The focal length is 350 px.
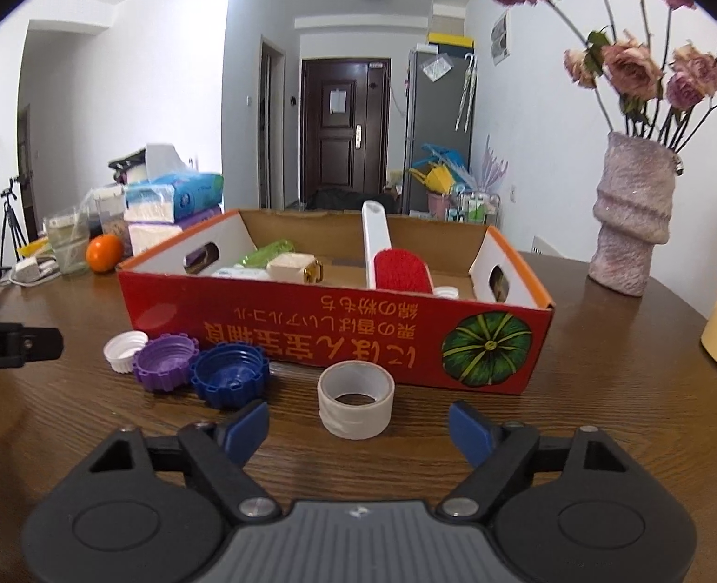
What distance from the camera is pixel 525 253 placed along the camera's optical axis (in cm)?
54.5

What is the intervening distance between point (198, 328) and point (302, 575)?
0.233 metres

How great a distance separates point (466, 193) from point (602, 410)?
6.041 feet

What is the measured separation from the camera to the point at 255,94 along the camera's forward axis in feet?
9.534

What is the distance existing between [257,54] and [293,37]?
1291 mm

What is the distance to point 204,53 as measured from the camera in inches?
82.05

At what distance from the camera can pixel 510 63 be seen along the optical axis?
61.54 inches

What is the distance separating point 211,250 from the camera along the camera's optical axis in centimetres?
36.7

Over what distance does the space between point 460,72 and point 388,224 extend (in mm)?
2798

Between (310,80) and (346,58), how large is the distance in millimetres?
566

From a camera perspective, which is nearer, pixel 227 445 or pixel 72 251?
pixel 227 445

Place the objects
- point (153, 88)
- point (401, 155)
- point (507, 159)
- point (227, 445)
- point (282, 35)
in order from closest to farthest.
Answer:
1. point (227, 445)
2. point (507, 159)
3. point (153, 88)
4. point (282, 35)
5. point (401, 155)

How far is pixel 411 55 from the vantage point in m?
2.437

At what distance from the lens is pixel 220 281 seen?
21.7 cm

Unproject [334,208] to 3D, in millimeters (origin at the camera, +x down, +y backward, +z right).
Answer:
(-427, -1739, -124)

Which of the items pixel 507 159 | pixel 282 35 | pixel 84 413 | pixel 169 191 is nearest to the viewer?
pixel 84 413

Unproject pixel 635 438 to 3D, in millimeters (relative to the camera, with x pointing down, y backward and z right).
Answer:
(99, -171, 199)

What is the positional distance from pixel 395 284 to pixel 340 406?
127mm

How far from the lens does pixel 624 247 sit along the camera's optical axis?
402 millimetres

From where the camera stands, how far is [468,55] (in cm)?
235.0

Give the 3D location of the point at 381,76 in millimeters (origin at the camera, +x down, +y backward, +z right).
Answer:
(-2832, -3908, 291)

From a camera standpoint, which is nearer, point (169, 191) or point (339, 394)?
point (339, 394)

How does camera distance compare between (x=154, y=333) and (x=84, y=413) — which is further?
(x=154, y=333)
